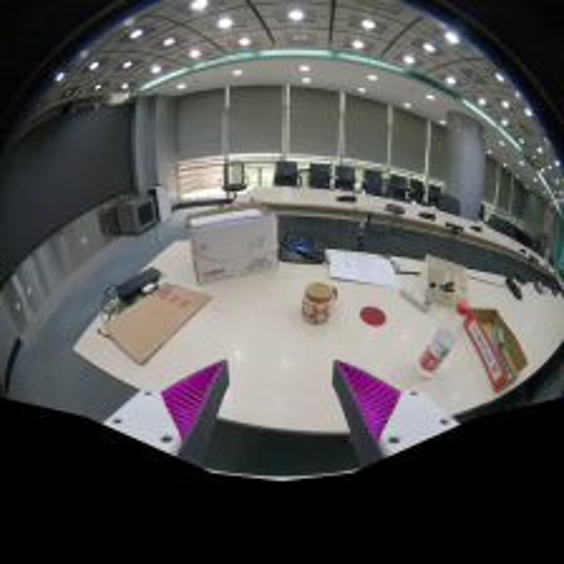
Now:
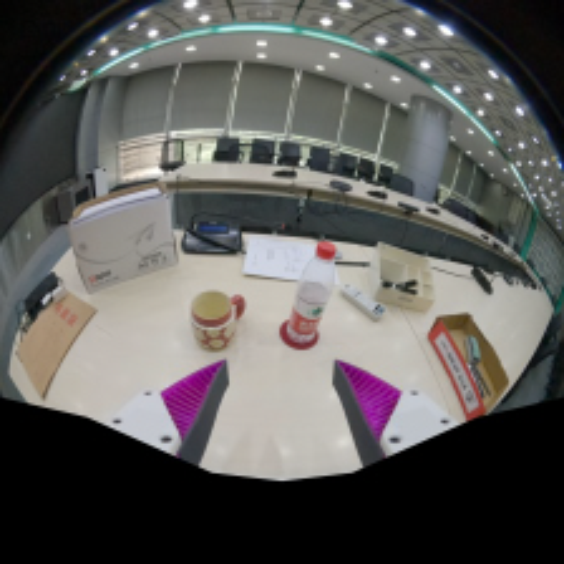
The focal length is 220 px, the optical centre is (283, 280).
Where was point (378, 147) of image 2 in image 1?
[425, 167]
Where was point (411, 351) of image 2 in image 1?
[450, 333]
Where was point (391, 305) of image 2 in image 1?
[436, 302]
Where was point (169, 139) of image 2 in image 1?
[229, 162]
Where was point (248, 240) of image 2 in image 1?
[329, 253]
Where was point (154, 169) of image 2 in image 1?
[216, 190]
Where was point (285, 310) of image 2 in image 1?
[362, 302]
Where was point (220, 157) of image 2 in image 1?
[280, 181]
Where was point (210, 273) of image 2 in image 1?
[304, 275]
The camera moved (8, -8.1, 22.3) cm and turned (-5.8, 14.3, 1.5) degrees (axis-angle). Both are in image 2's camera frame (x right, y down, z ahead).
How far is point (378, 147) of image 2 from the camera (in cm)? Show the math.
In image 1: (425, 167)
Lens distortion: too large to triangulate
Depth ≈ 468.9 cm
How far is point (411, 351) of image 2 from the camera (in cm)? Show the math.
In image 1: (450, 333)
Lens distortion: too large to triangulate
Depth ≈ 48.0 cm
